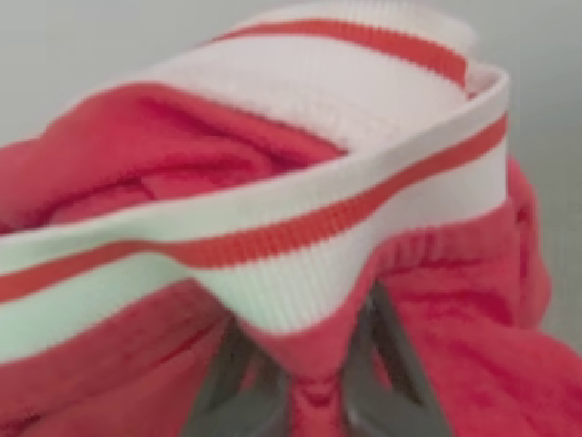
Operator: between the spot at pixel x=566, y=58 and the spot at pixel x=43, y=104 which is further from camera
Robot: the spot at pixel x=566, y=58
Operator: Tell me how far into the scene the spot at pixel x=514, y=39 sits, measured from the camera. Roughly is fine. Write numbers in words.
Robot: twenty-five inches
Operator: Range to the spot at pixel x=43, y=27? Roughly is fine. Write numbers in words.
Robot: nineteen inches
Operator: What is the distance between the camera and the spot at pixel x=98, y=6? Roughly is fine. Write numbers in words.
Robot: nineteen inches
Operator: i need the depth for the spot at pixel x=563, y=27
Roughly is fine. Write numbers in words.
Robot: twenty-six inches
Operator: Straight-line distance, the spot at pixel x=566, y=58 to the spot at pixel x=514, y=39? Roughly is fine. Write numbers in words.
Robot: three inches
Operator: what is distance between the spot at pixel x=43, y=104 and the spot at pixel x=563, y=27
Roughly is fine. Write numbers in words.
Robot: eighteen inches
